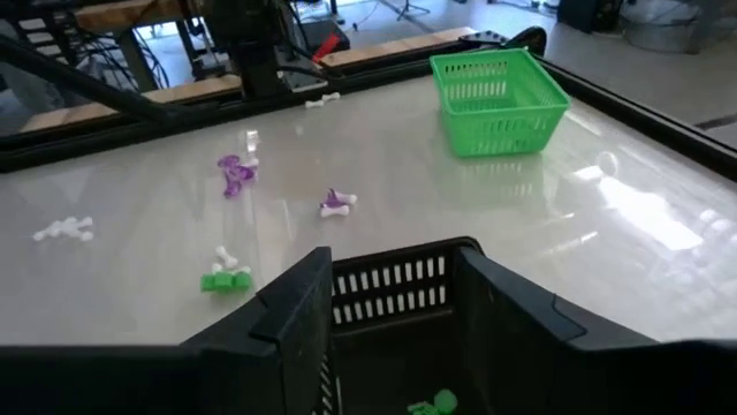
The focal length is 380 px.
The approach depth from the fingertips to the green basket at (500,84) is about 38 cm.
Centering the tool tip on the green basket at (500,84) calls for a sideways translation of 15 cm to the right.
